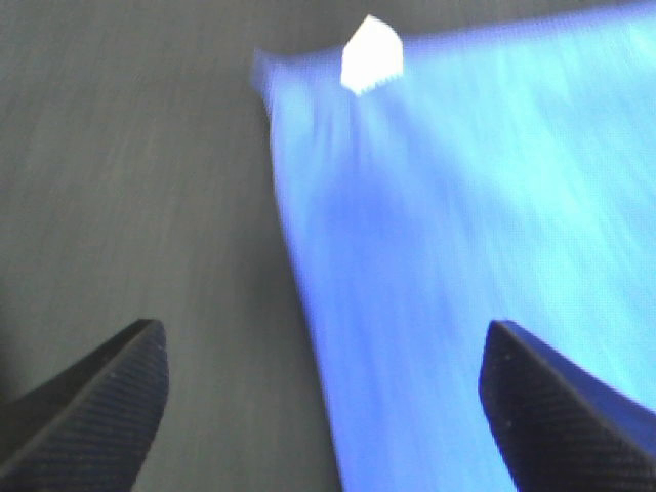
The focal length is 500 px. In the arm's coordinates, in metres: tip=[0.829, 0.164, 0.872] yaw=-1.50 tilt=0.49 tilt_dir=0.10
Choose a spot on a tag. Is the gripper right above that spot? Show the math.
Tag: pixel (369, 53)
Going straight down, the gripper lands at: (323, 319)
Gap right in the image ≈ 0.023 m
Gap up in the image ≈ 0.143 m
Image right, in the arm's axes = (cos(yaw), sin(yaw)) = (cos(-1.50), sin(-1.50)) = (0.071, -0.997)
Image up, in the arm's axes = (-sin(yaw), cos(yaw)) = (0.997, 0.071)
Move = gap right × image right + gap up × image up = 0.023 × (0.071, -0.997) + 0.143 × (0.997, 0.071) = (0.144, -0.013) m
Goal = tip + move = (0.829, 0.164) + (0.144, -0.013) = (0.973, 0.151) m
Length of the move = √(0.144² + (-0.013)²) = 0.145 m
Lined up (within 0.02 m)? 0.145 ≥ 0.02, so no
